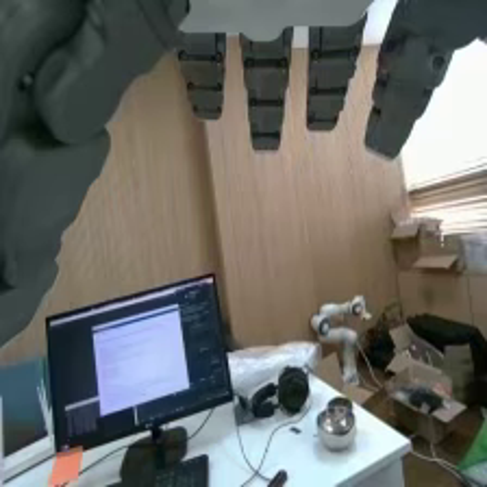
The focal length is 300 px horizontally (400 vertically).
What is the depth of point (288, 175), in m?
2.801
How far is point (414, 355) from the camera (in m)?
2.499
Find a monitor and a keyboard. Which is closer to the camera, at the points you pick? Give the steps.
Monitor: at (127, 366), depth ≈ 93.5 cm
Keyboard: at (194, 470), depth ≈ 82.0 cm
Depths: 82.0 < 93.5
Answer: keyboard
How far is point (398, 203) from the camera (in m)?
3.324
